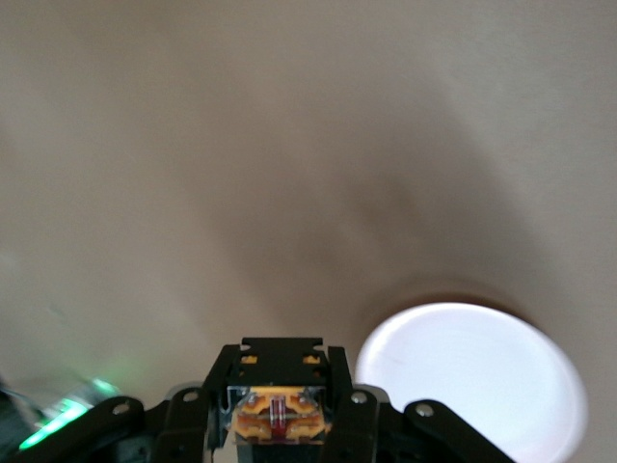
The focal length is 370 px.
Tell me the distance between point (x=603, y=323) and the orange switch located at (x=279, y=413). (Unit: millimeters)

298

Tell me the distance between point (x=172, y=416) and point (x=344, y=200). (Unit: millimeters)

265

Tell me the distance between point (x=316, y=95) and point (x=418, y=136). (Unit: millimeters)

97

